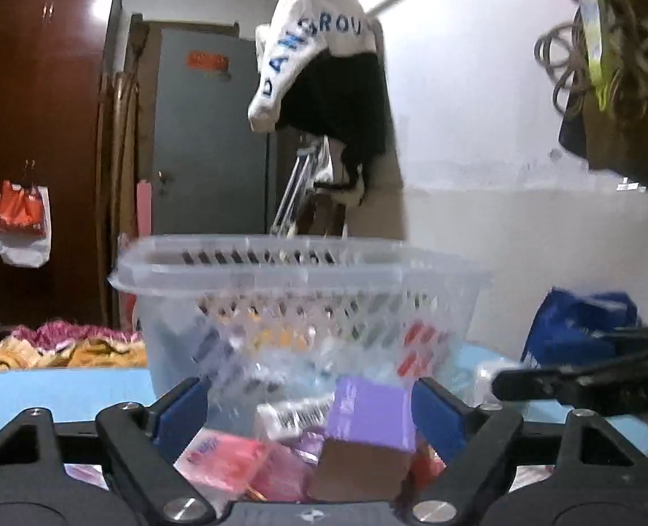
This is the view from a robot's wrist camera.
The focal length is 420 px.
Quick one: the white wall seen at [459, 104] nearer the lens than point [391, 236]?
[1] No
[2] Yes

2

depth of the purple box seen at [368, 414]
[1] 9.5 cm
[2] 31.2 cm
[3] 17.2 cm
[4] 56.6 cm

3

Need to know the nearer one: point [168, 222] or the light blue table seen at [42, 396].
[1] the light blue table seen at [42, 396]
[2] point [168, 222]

1

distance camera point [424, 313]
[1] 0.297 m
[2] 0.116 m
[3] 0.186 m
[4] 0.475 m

1

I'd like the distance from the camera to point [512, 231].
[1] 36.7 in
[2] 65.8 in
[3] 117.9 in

1

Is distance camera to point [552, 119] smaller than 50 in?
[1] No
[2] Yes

2

